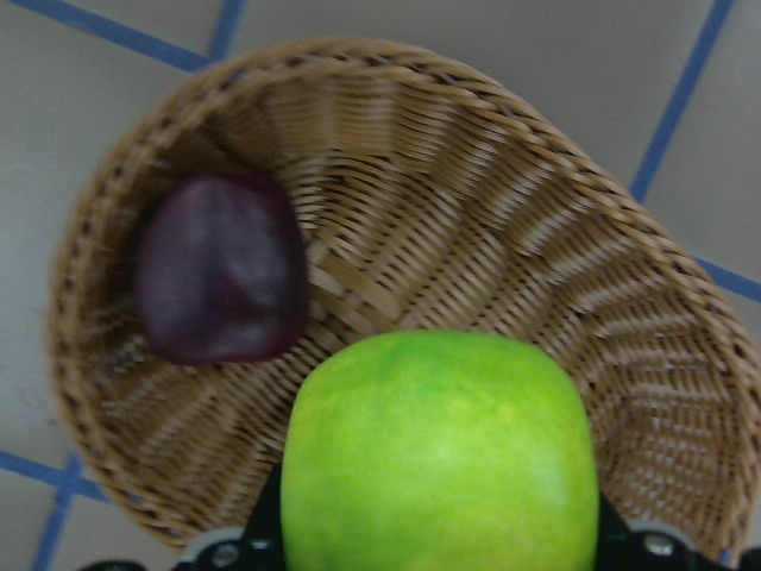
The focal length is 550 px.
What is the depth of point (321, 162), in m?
0.28
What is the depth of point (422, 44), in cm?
28.4
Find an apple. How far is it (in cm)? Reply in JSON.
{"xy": [440, 455], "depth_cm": 12.5}
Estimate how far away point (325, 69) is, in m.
0.22
